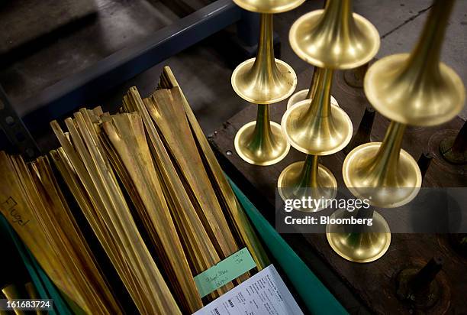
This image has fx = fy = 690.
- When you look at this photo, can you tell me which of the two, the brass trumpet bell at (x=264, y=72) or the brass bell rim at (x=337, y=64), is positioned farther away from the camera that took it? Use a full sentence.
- Between the brass trumpet bell at (x=264, y=72) and the brass bell rim at (x=337, y=64), the greater distance from the camera belongs to the brass trumpet bell.
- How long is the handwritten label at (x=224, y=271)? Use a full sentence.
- The longest visible dimension of the handwritten label at (x=224, y=271) is 109 millimeters.
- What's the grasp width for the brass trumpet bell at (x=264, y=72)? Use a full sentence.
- For the brass trumpet bell at (x=264, y=72), the width is 108 millimeters.
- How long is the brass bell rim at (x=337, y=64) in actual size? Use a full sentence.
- At its longest, the brass bell rim at (x=337, y=64) measures roughly 133 millimeters.
